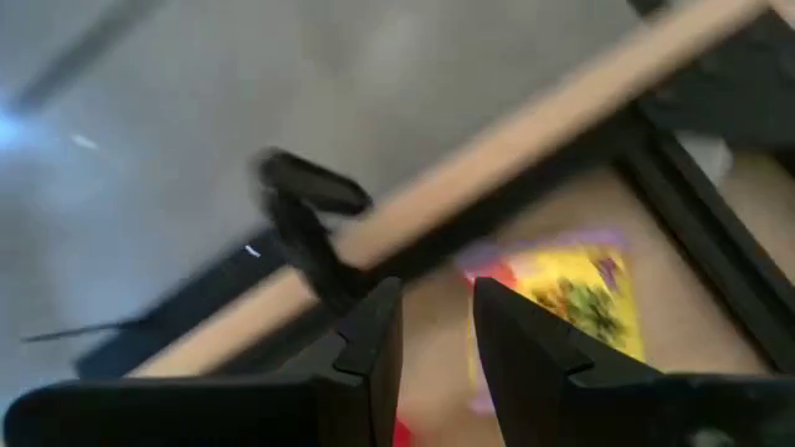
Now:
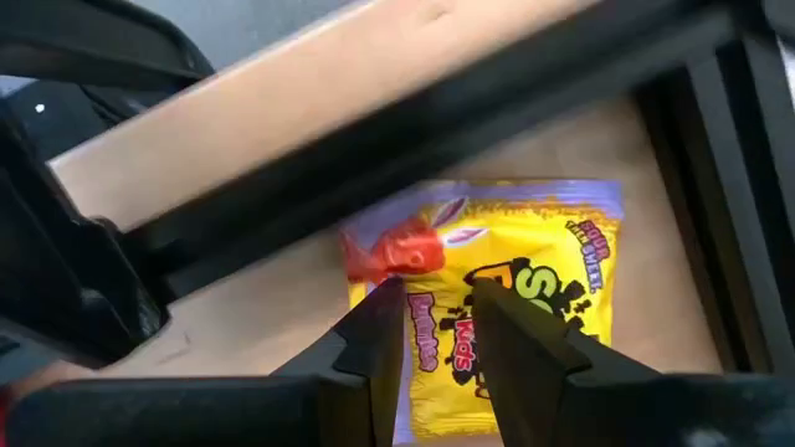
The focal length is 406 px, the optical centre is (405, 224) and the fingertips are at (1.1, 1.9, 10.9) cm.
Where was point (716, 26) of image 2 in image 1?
[635, 131]
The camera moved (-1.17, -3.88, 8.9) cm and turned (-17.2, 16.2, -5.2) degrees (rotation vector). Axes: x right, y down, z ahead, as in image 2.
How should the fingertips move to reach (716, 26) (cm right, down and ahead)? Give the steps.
Same point in image 1: (635, 131)
Lens distortion: small
Corrected for the turn = (635, 131) rotated by (17.2, -16.2, 5.2) degrees = (529, 26)
Disparity in x = 529 - 716 = -187 px
Pixels from centre = 529 - 405 = 124 px
Depth = (focal length · move right - pixels from centre · move ahead) / disparity = (406 · (-1.17) - 124 · 8.9) / (-187) = (-475.02 - 1103.6) / (-187) = -1578.62 / (-187) = 8.4 cm
Right of the camera = (x - centre x) · depth / focal length = (716 - 405) · 8.4 / 406 = 6.4 cm
Down from the camera = (y - centre y) · depth / focal length = (26 - 224) · 8.4 / 406 = -4.1 cm
Offset = (right, down, depth) - fingertips = (6.4, -4.1, 8.4) - (1.1, 1.9, 10.9) = (5.3, -6.0, -2.5) cm
Would the fingertips close on that exact spot? no
